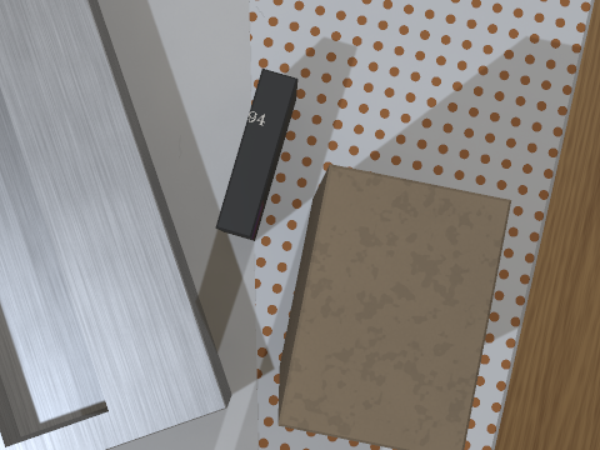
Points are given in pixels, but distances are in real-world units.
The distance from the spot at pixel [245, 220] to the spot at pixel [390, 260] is 102 millimetres.
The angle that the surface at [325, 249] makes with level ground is 0 deg.
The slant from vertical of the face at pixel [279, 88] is 90 deg.
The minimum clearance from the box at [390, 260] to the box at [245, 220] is 19 millimetres.
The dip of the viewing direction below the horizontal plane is 88 deg.
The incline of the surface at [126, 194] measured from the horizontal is 0 deg.
